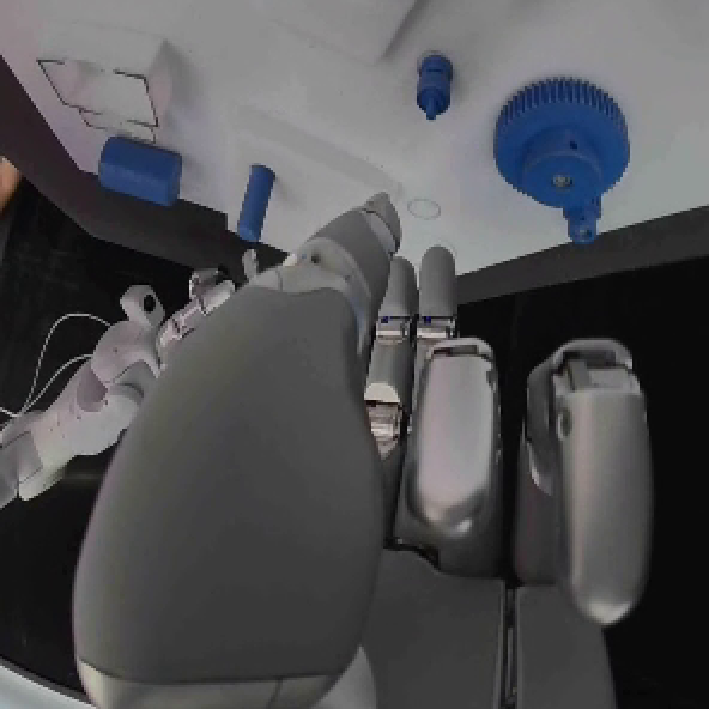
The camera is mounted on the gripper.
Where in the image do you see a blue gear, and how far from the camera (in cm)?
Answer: x=564, y=142, 10 centimetres
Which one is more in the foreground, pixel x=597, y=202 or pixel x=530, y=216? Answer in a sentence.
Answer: Depth-wise, of pixel x=597, y=202 and pixel x=530, y=216, the nearer is pixel x=597, y=202.
